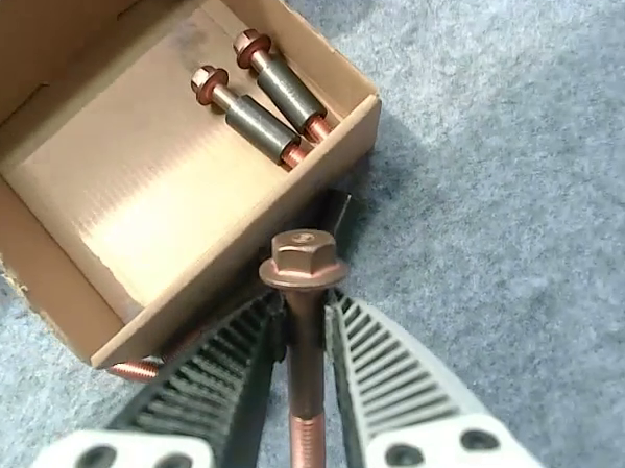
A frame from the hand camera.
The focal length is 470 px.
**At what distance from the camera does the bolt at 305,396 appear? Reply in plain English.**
The distance between the lens and the bolt at 305,396 is 13.0 cm.

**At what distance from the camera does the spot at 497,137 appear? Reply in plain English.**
The distance between the lens and the spot at 497,137 is 23.0 cm.

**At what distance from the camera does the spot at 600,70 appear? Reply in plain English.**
The distance between the lens and the spot at 600,70 is 23.1 cm.

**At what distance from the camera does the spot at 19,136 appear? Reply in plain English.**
The distance between the lens and the spot at 19,136 is 24.8 cm.

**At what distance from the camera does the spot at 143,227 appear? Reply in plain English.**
The distance between the lens and the spot at 143,227 is 23.6 cm.

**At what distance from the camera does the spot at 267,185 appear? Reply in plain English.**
The distance between the lens and the spot at 267,185 is 23.3 cm.

